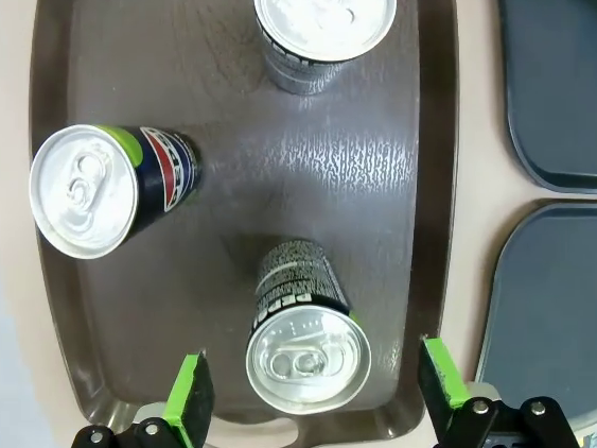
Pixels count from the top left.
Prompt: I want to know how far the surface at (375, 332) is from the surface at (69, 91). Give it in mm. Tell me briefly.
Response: 289 mm

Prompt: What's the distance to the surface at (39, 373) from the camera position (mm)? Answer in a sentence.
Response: It's roughly 284 mm from the lens.

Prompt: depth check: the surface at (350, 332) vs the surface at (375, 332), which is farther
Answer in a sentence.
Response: I'd go with the surface at (375, 332).

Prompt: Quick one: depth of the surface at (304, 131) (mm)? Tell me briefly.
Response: 245 mm, roughly.

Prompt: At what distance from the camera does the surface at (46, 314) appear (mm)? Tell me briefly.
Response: 270 mm, roughly.

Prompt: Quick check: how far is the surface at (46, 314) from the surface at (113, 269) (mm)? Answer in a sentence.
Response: I'd say 88 mm.

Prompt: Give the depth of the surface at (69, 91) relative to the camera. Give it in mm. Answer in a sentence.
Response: I'd say 231 mm.

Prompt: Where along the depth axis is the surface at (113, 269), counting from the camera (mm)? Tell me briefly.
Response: 262 mm from the camera.

